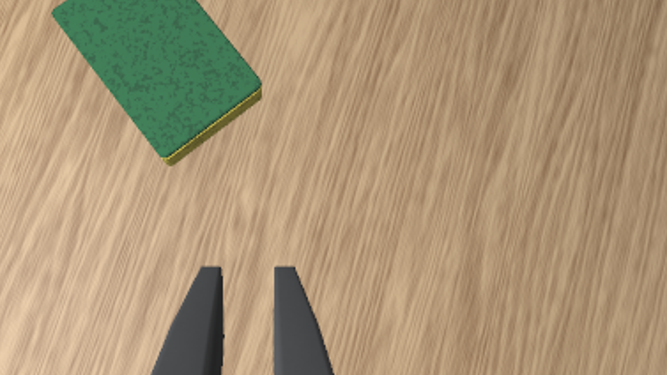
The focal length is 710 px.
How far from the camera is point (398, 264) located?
40.2 cm

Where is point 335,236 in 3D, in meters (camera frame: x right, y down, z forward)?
(0.001, 0.027, 0.401)

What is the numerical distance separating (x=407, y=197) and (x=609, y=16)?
6.58 inches

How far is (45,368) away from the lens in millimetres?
377

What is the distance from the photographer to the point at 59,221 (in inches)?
15.27

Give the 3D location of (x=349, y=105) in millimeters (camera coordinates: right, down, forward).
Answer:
(9, -48, 412)

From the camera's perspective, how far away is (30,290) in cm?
38.2

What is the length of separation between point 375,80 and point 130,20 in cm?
14.4

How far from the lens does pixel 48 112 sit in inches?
15.56

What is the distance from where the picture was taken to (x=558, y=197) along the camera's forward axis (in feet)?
1.36

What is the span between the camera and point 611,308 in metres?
0.41

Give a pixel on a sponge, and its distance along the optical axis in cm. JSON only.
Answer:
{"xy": [160, 53], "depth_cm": 37.4}

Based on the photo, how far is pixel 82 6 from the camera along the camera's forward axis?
1.227 feet
